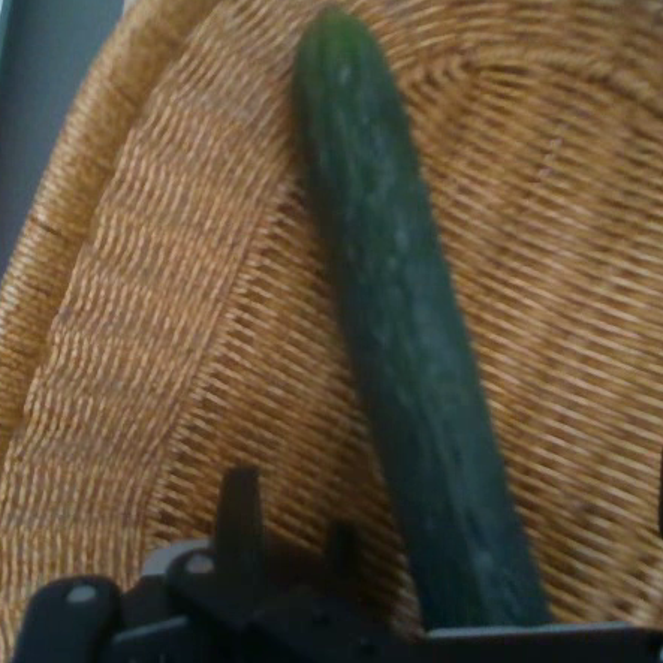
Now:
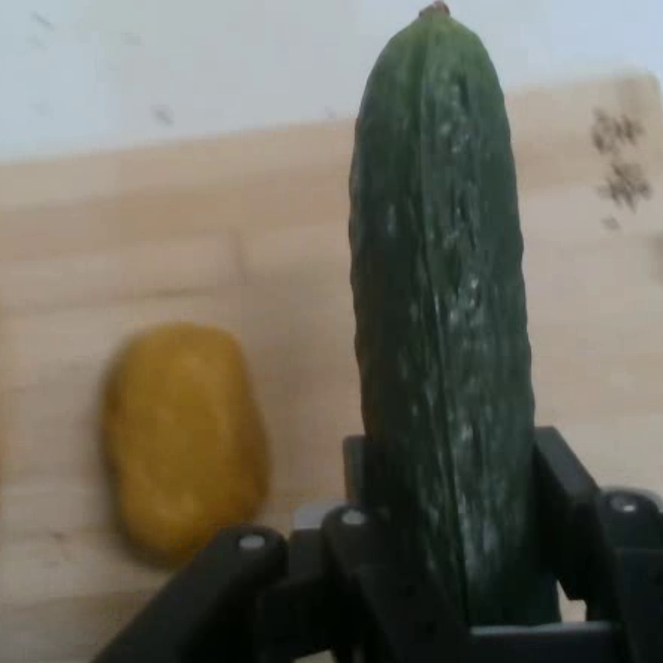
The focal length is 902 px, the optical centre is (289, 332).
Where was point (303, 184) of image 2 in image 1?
out of view
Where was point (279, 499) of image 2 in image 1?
out of view
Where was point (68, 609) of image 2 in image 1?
out of view
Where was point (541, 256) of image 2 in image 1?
out of view
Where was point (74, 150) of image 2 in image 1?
out of view
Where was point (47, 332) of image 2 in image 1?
out of view
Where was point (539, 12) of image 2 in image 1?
out of view
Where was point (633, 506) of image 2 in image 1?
on the gripper
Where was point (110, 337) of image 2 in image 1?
out of view
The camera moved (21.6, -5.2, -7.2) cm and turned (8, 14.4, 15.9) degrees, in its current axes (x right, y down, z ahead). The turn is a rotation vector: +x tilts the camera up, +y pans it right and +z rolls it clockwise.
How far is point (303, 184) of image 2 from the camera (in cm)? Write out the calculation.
Same point in image 1: out of view, so can't triangulate
Depth by eye ≈ 38.1 cm
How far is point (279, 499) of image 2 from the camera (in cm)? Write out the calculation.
Same point in image 1: out of view, so can't triangulate
Depth by eye ≈ 36.4 cm
